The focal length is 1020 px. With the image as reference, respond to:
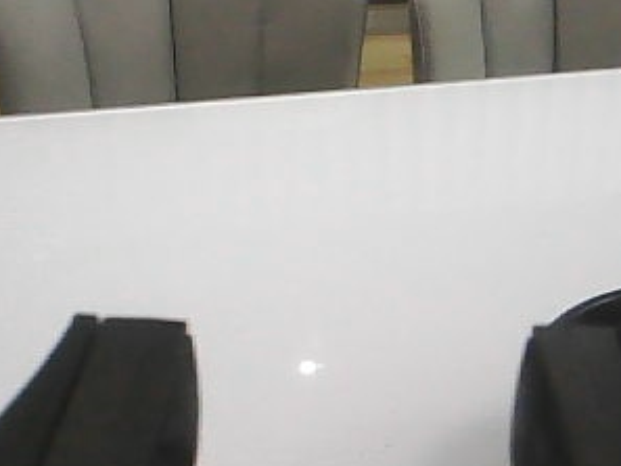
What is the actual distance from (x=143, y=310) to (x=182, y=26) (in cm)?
80.2

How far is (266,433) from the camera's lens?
0.522m

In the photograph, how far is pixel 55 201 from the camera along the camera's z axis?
0.758 m

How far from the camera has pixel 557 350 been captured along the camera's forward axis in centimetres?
10.4

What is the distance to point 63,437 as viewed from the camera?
9.1 centimetres

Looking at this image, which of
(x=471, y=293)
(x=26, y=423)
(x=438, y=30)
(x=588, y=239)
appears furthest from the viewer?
(x=438, y=30)

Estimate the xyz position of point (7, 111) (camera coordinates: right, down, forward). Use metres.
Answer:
(-0.370, -0.149, 1.266)

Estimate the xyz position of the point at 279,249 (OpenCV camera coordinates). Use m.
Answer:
(-0.021, 0.011, 0.686)

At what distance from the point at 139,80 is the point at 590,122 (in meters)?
0.687

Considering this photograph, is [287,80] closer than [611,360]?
No

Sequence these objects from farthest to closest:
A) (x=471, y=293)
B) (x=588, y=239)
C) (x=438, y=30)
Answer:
(x=438, y=30) > (x=588, y=239) > (x=471, y=293)

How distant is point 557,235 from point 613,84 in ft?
1.017

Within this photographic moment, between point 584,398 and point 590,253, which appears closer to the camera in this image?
point 584,398

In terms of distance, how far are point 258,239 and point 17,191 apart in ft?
0.649

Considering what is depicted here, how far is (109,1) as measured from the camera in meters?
1.310

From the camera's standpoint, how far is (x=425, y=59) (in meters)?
1.294

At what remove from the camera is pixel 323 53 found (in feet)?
4.278

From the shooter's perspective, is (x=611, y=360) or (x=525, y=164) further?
(x=525, y=164)

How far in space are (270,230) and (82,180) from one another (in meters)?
0.170

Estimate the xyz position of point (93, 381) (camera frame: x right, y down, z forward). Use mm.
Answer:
(-20, 14, 98)

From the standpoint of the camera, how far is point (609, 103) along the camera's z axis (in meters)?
0.905

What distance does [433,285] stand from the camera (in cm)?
64.2
